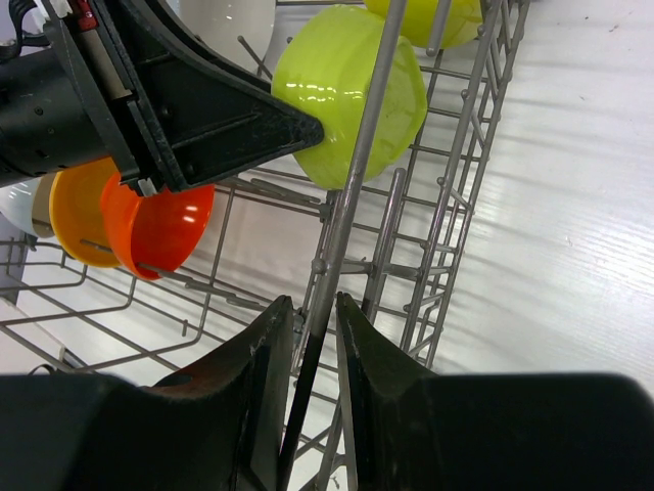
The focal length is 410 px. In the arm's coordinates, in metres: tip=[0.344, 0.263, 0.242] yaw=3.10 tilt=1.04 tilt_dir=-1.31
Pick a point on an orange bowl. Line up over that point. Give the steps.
Orange bowl: pixel (155, 230)
Going straight down, the gripper lands at: (434, 291)
Offset right in the picture ≈ -0.219 m
Offset up in the picture ≈ 0.054 m
Picture right, in the arm's axes = (cos(yaw), sin(yaw)) = (cos(3.10), sin(3.10)) = (-0.999, 0.042)
Picture up, in the arm's axes = (-sin(yaw), cos(yaw)) = (-0.042, -0.999)
Move = offset right × picture right + offset up × picture up = -0.219 × (-0.999, 0.042) + 0.054 × (-0.042, -0.999) = (0.217, -0.063) m
New position = tip + move = (0.344, 0.263) + (0.217, -0.063) = (0.561, 0.200) m
Distance to move = √(0.217² + (-0.063)²) = 0.226 m
Lined up to begin with (within 0.02 m)? 0.226 ≥ 0.02, so no
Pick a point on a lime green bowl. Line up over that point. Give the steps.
Lime green bowl: pixel (323, 72)
Going straight down, the gripper lands at: (434, 291)
Offset right in the picture ≈ -0.023 m
Offset up in the picture ≈ 0.120 m
Picture right, in the arm's axes = (cos(yaw), sin(yaw)) = (cos(3.10), sin(3.10)) = (-0.999, 0.042)
Picture up, in the arm's axes = (-sin(yaw), cos(yaw)) = (-0.042, -0.999)
Move = offset right × picture right + offset up × picture up = -0.023 × (-0.999, 0.042) + 0.120 × (-0.042, -0.999) = (0.018, -0.121) m
New position = tip + move = (0.344, 0.263) + (0.018, -0.121) = (0.362, 0.142) m
Distance to move = √(0.018² + (-0.121)²) = 0.122 m
Lined up to begin with (within 0.02 m)? 0.122 ≥ 0.02, so no
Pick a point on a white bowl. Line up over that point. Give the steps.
White bowl: pixel (243, 17)
Going straight down, the gripper lands at: (434, 291)
Offset right in the picture ≈ -0.143 m
Offset up in the picture ≈ 0.240 m
Picture right, in the arm's axes = (cos(yaw), sin(yaw)) = (cos(3.10), sin(3.10)) = (-0.999, 0.042)
Picture up, in the arm's axes = (-sin(yaw), cos(yaw)) = (-0.042, -0.999)
Move = offset right × picture right + offset up × picture up = -0.143 × (-0.999, 0.042) + 0.240 × (-0.042, -0.999) = (0.133, -0.246) m
New position = tip + move = (0.344, 0.263) + (0.133, -0.246) = (0.477, 0.017) m
Distance to move = √(0.133² + (-0.246)²) = 0.280 m
Lined up to begin with (within 0.02 m)? 0.280 ≥ 0.02, so no
